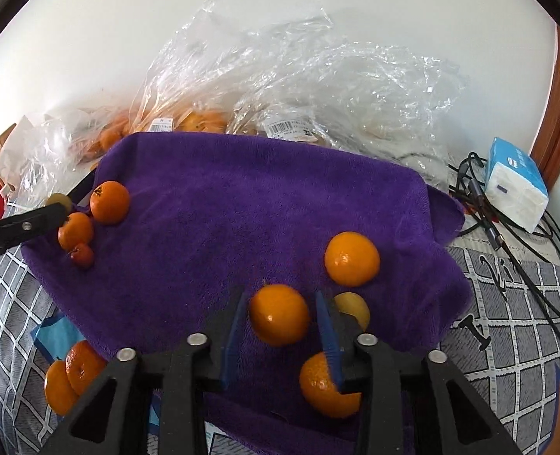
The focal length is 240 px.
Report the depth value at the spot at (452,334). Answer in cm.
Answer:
Depth: 11.4 cm.
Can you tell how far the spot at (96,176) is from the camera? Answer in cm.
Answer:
That's 20.7 cm.
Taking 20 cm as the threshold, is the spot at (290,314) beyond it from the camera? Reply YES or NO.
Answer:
NO
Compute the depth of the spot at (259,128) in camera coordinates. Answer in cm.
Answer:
Estimated at 23.5 cm.
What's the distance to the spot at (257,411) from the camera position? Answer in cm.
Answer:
I'd estimate 9.5 cm.
